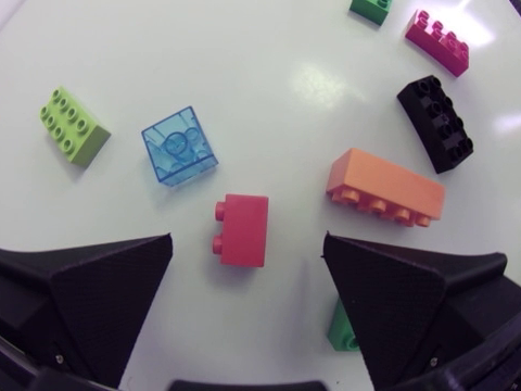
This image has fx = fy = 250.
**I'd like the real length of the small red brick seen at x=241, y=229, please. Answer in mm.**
31 millimetres

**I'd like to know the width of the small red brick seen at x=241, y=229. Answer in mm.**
19 millimetres

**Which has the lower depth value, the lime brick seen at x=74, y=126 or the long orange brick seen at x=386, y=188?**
the long orange brick

